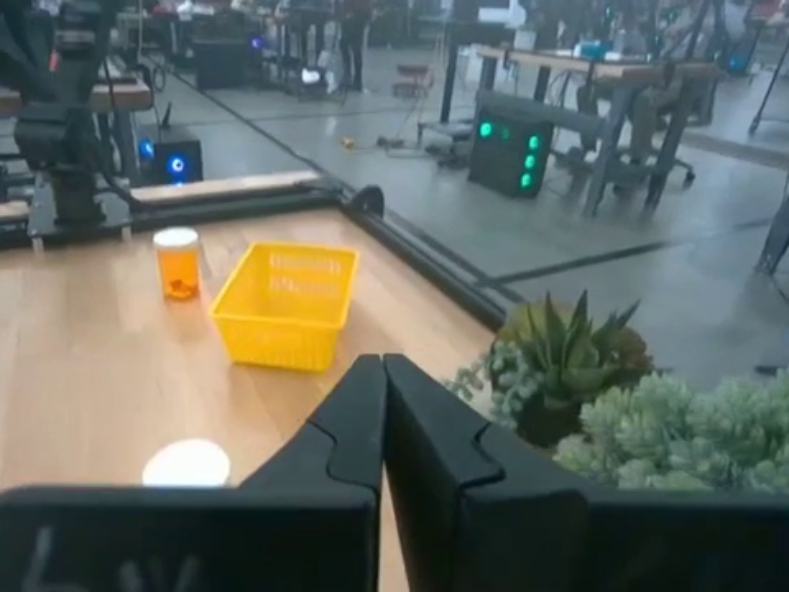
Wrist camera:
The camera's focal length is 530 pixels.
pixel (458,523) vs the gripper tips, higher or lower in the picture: Lower.
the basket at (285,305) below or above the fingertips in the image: Above.
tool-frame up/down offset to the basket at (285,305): 15.2 cm down.
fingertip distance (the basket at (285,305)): 45.0 cm.
